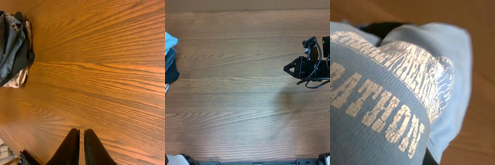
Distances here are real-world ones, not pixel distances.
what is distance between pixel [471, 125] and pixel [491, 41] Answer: 0.272 m
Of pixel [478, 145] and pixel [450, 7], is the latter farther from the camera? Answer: No
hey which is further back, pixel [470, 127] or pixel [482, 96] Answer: Pixel [482, 96]
